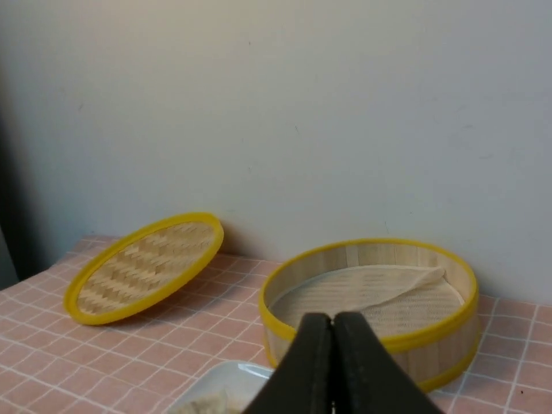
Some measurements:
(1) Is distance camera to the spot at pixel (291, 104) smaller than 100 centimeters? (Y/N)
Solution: Y.
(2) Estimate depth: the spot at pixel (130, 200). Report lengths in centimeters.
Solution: 103.3 centimeters.
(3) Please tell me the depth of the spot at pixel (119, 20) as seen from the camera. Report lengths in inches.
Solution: 34.8 inches.
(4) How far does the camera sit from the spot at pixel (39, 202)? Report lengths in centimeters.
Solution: 121.0 centimeters.
